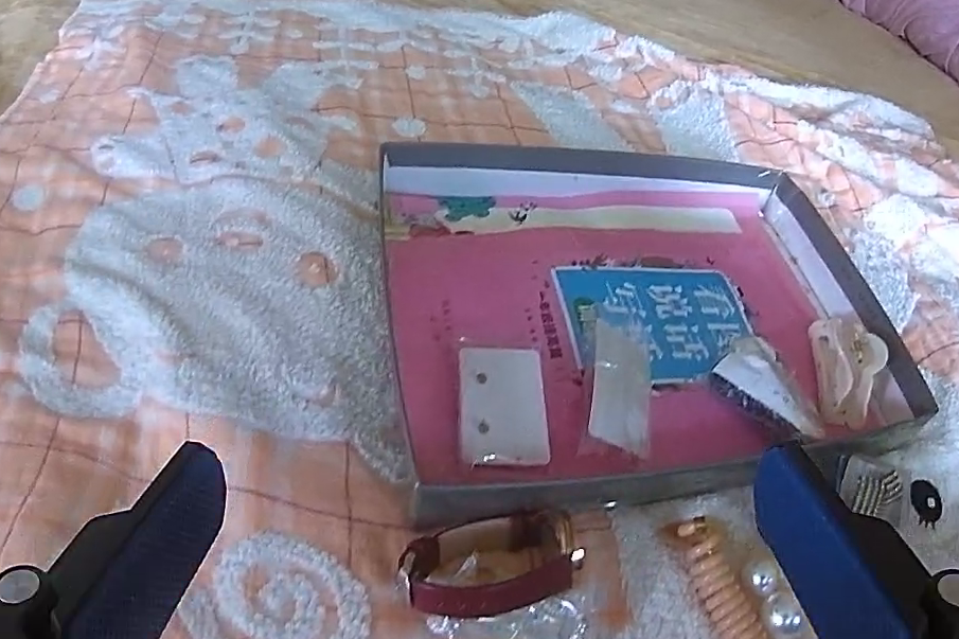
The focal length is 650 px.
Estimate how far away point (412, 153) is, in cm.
39.3
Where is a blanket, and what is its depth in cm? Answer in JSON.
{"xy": [233, 276], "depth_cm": 33.9}
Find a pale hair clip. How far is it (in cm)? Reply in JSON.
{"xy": [848, 368], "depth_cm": 32.6}
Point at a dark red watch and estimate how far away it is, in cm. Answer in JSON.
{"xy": [492, 563], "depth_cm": 24.7}
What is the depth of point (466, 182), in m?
0.41
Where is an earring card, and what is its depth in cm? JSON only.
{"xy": [503, 405], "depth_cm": 30.0}
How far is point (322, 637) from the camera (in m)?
0.21
